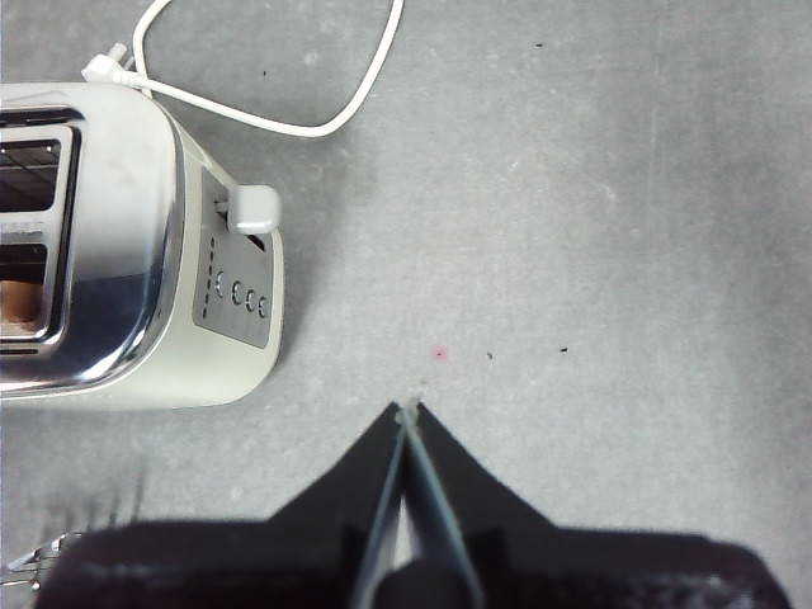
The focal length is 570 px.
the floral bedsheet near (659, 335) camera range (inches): Can't see any floral bedsheet.
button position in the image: (253, 209)
